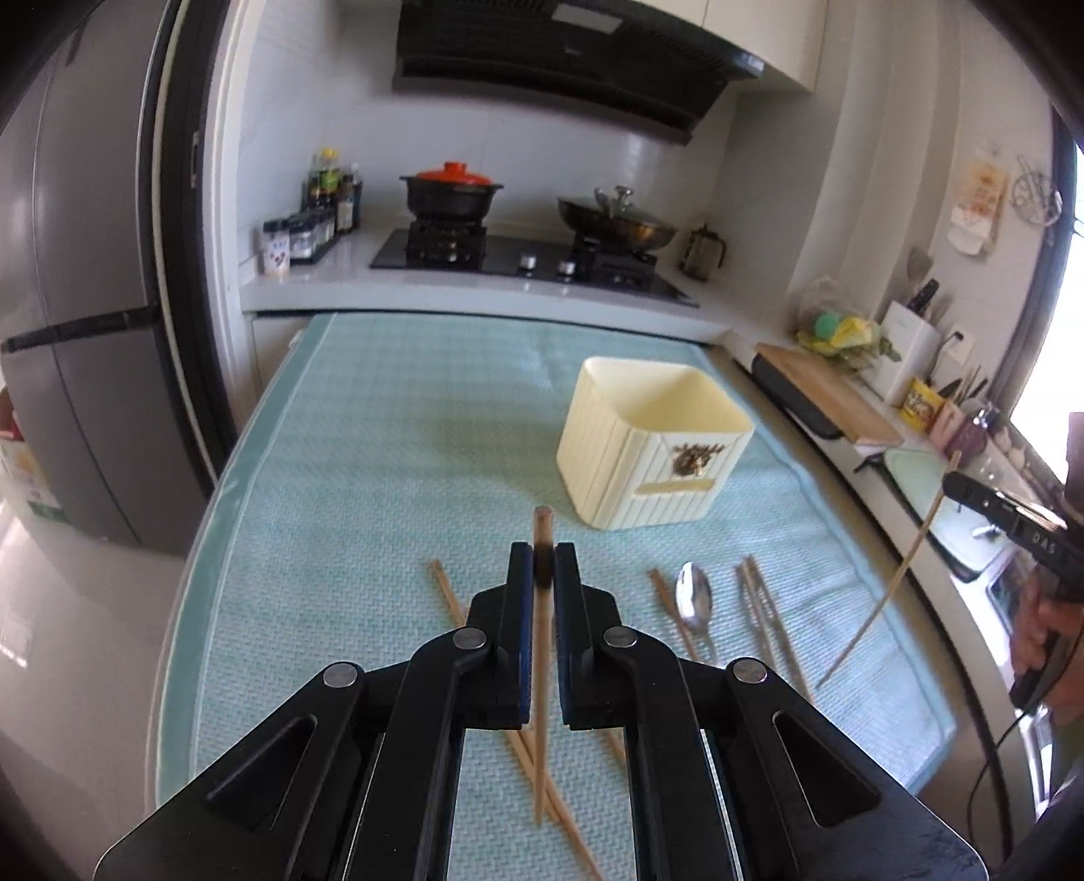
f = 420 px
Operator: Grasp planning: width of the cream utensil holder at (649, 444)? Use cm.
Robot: around 18.7 centimeters
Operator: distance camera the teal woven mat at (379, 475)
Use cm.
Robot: around 39.9 centimeters
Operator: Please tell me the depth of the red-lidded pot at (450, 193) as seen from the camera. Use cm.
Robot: around 77.6 centimeters
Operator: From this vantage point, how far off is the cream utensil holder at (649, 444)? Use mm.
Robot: around 334 millimeters
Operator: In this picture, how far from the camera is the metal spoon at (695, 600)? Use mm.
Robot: around 334 millimeters
